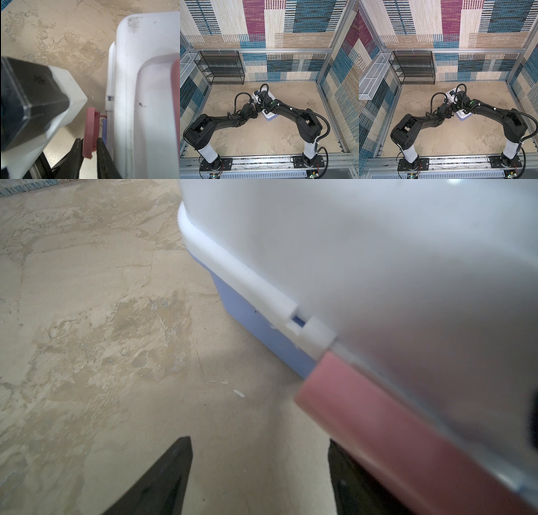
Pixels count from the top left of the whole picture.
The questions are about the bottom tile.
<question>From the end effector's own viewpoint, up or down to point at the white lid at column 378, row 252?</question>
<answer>Nudge it up.</answer>
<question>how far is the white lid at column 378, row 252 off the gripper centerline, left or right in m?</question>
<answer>Just about 0.031 m to the right.</answer>
